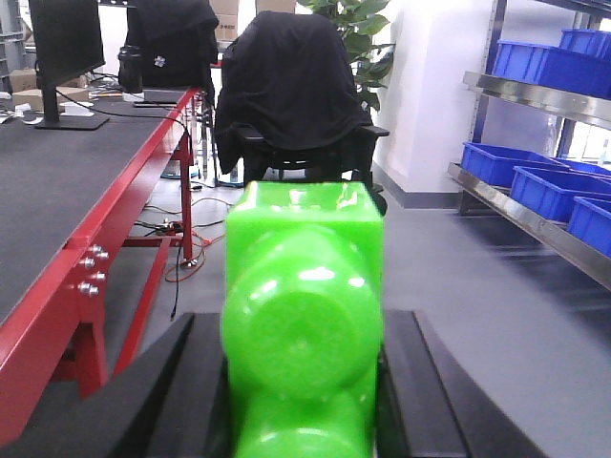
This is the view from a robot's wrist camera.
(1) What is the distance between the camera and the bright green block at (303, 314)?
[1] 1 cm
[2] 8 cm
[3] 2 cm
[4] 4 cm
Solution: 2
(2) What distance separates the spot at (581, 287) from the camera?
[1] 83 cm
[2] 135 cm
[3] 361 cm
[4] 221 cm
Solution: 4
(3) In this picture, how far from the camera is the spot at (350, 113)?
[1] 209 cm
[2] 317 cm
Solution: 1
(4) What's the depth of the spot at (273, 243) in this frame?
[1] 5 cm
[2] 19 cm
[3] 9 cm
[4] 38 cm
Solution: 3
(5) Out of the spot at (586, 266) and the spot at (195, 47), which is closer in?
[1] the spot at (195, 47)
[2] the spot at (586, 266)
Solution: 2
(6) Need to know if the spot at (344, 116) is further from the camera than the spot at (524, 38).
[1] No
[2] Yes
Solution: 1
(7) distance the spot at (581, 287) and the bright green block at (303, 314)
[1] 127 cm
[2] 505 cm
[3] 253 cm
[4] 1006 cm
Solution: 3
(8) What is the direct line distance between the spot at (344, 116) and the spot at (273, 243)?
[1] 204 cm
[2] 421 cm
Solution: 1
